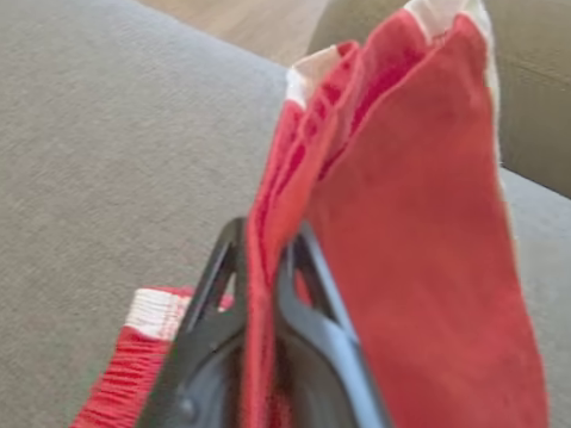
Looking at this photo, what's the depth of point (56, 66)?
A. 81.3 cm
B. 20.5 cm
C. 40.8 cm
C
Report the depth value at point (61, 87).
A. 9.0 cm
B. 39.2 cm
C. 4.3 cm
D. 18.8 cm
B
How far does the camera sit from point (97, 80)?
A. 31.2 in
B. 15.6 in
B
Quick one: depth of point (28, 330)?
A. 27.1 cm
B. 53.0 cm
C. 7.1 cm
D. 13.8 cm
A
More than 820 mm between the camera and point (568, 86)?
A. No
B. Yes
A
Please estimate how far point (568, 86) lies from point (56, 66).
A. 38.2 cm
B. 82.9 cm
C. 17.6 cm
A
